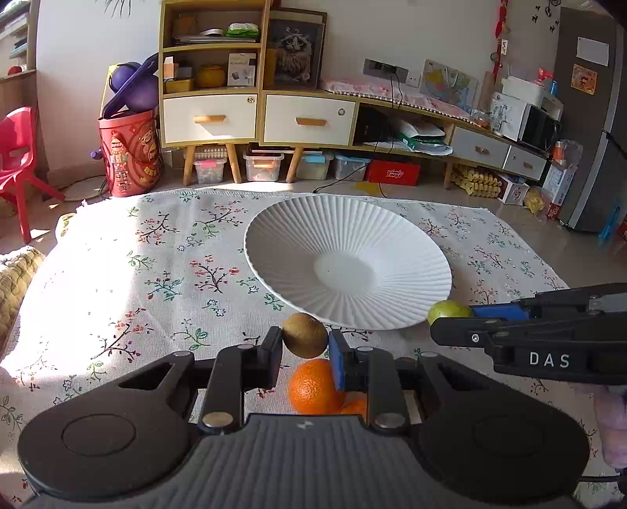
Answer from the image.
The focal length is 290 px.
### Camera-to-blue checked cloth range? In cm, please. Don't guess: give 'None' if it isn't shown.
None

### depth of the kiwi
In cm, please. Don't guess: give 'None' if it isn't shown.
13.7 centimeters

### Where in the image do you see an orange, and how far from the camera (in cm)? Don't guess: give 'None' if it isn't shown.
[313, 385], 17.1 centimeters

